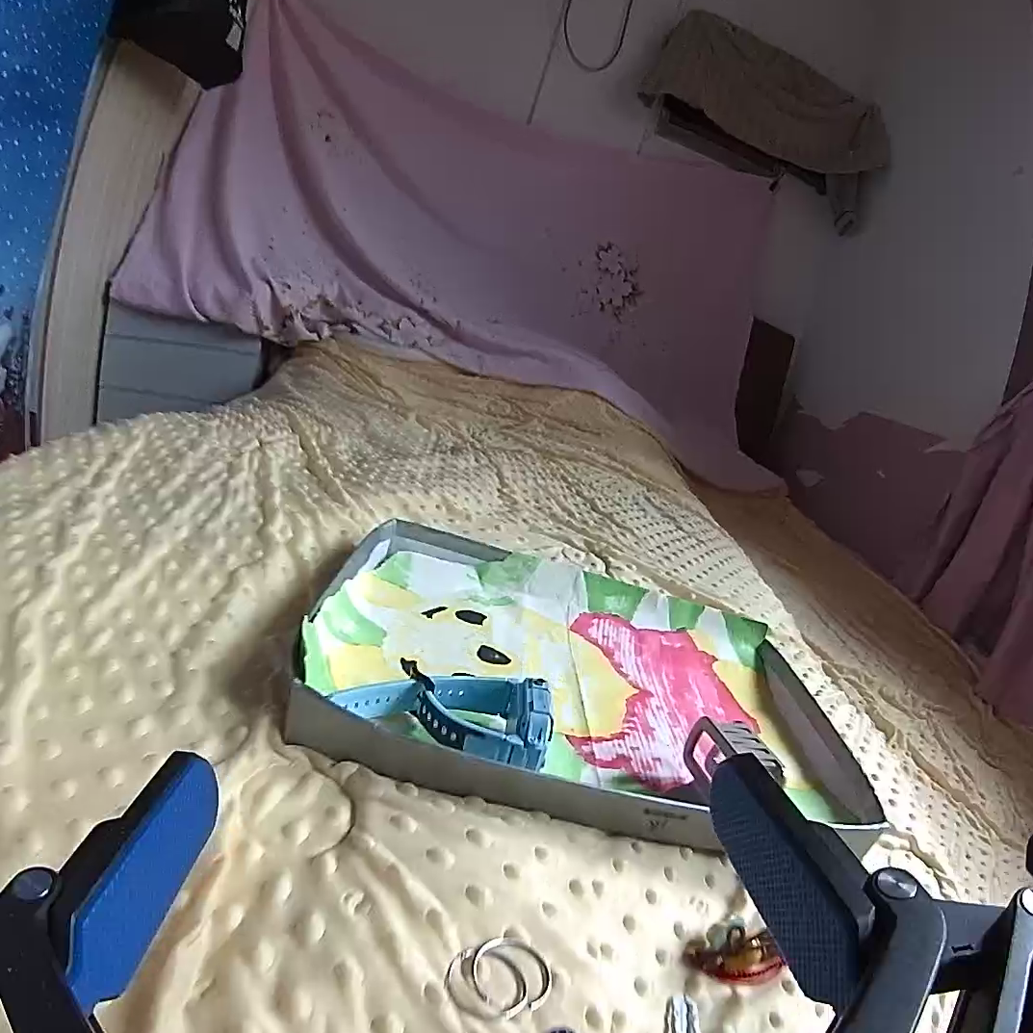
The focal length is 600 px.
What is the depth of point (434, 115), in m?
1.281
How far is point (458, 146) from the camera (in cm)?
132.6
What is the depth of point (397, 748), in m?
0.248
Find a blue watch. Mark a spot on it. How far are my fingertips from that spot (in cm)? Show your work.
Where the fingertips would meet: at (463, 744), depth ~ 13.1 cm
Blue watch: at (524, 702), depth ~ 27.9 cm
Ahead = object depth - fingertip depth = 27.9 - 13.1 = 14.8 cm
Right of the fingertips ~ 2.9 cm
Down from the fingertips ~ 1.9 cm
Distance = sqrt(ahead**2 + right**2 + down**2) = sqrt(14.8**2 + 2.9**2 + 1.9**2) = 15.2 cm
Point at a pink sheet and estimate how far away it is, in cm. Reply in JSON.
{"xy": [331, 193], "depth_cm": 124.0}
